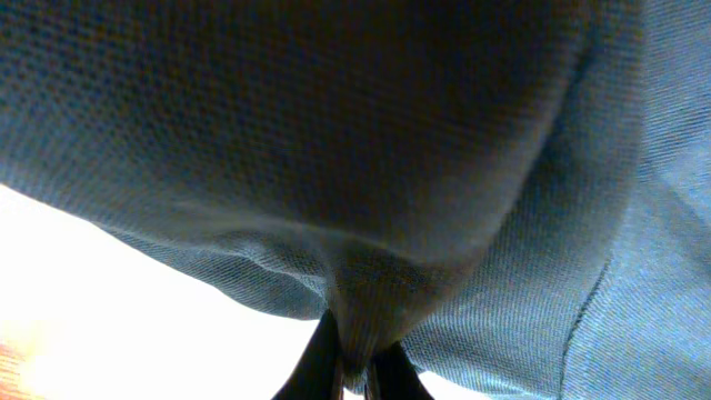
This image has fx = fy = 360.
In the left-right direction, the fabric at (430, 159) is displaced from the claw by 1.6cm to the right.
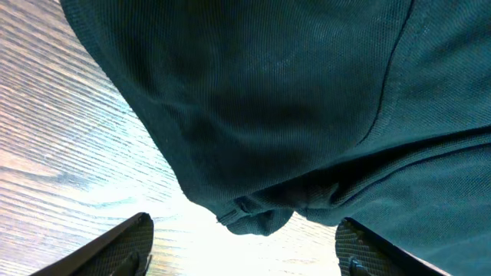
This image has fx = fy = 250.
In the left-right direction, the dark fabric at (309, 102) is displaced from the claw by 2.7cm to the right.
